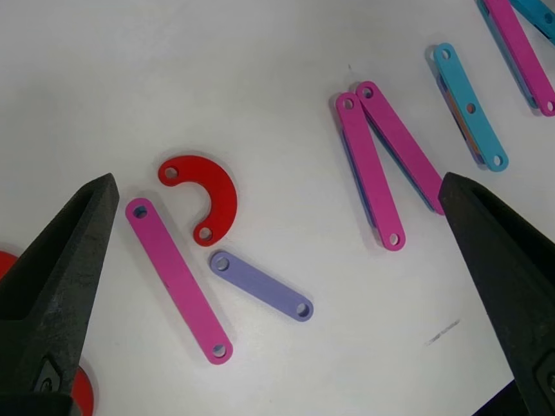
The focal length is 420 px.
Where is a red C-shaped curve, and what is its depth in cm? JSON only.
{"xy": [183, 169], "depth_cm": 30.0}
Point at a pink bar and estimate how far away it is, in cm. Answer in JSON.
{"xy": [140, 212], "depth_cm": 29.3}
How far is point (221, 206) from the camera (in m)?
0.303
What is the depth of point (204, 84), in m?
0.312
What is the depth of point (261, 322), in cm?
31.1
